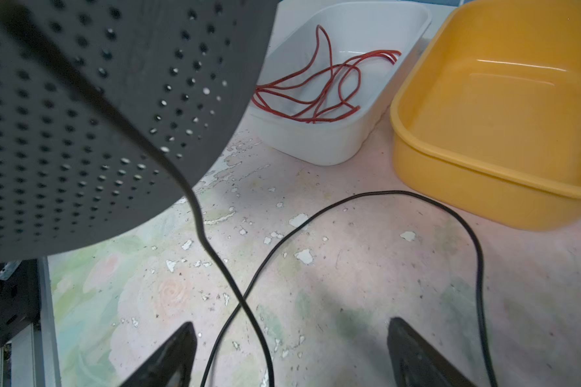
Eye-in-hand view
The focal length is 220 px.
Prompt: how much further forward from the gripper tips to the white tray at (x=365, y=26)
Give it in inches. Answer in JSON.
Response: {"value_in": 13}

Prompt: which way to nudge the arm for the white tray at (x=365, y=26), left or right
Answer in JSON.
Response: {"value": "right"}

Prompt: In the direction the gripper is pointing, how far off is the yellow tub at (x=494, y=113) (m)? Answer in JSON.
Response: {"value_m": 0.20}

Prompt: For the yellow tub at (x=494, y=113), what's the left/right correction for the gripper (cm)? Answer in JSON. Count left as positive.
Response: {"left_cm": -23}

